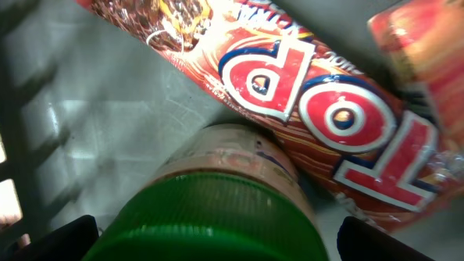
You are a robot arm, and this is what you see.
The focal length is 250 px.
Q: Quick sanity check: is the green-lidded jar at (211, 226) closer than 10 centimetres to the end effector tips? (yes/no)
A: Yes.
